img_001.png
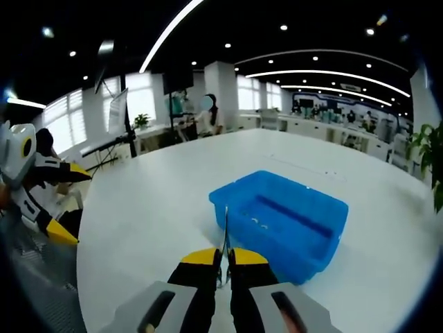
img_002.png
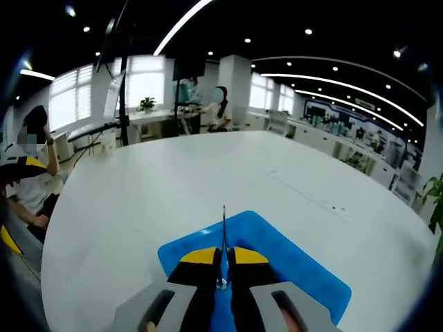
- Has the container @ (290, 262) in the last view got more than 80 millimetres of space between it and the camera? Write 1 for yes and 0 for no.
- 1
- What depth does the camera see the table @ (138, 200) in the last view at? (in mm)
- about 247 millimetres
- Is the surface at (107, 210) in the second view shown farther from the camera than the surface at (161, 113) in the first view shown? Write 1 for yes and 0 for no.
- 0
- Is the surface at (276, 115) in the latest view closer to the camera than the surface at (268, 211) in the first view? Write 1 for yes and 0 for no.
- 0
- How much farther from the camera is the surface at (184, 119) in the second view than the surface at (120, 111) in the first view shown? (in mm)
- 1477 millimetres
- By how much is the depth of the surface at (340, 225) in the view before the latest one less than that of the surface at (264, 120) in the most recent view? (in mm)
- 2648 millimetres
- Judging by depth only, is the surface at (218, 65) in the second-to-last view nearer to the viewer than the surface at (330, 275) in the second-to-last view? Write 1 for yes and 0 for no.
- 0
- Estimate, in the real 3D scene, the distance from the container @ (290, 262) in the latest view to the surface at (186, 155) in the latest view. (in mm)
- about 419 millimetres
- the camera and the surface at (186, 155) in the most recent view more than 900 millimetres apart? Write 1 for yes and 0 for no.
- 0
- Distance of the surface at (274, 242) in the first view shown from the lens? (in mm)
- about 130 millimetres
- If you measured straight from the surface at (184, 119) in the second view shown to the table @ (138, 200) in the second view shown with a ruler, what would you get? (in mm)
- about 2043 millimetres
